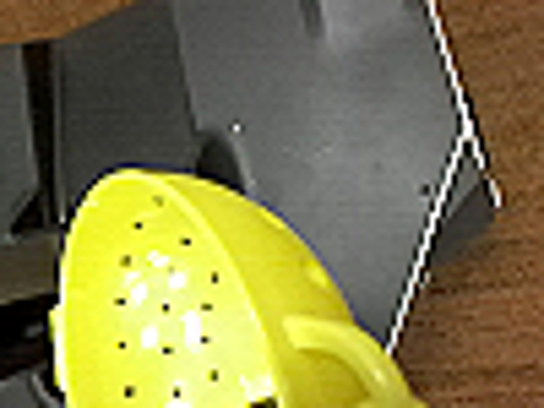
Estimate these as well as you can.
Input: Camera distance of the yellow bowl seen at x=187, y=334?
Output: ~8.0 inches.
Input: Determine whether the spot at pixel x=285, y=176 is located at a distance greater than 32 inches from the camera. (Y/N)
Output: N.
Input: Need depth of the spot at pixel x=155, y=307 from the camera.
Output: ~8.2 inches.
